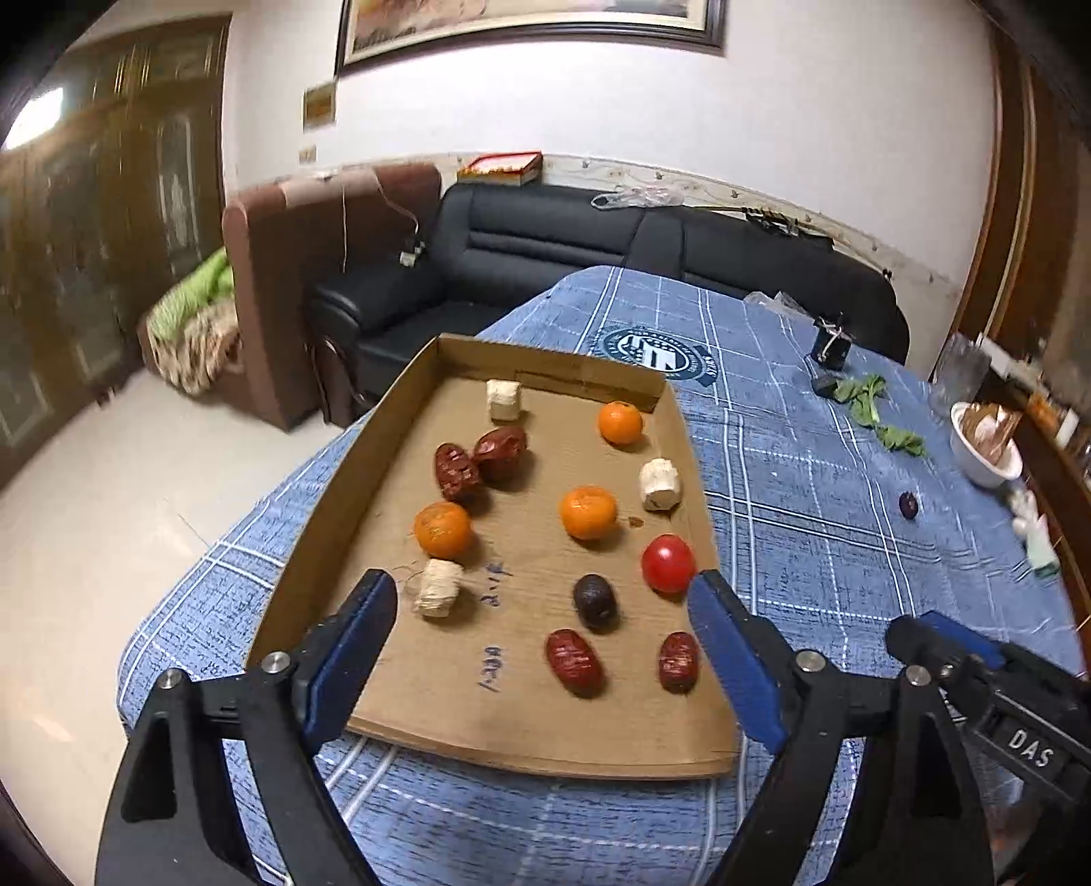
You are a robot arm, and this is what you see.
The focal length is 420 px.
Which side of the image centre is crowded by the blue checked cloth located at (819,552), right or left?
Answer:
right
Ignoring the half of the frame that the part of the blue checked cloth located at (819,552) is in, which half remains to look at, right or left?
Answer:
left
If your eyes travel down the frame, which of the large orange located at (588,509) or the dark wrinkled fruit located at (680,656) is the final one they meet?
Answer:
the dark wrinkled fruit
